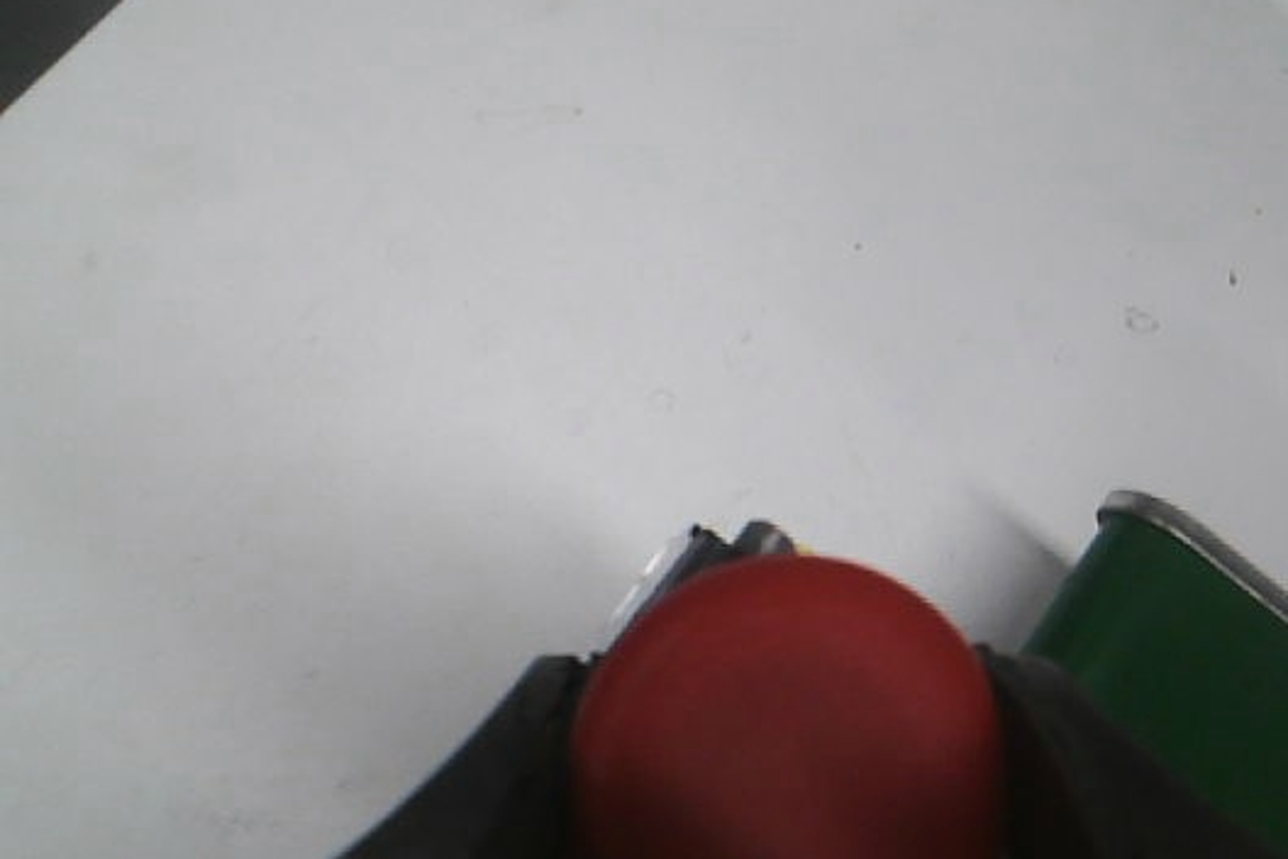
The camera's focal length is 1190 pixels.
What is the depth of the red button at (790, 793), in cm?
10.4
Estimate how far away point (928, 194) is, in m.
0.30
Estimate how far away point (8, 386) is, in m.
0.25
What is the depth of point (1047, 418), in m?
0.30
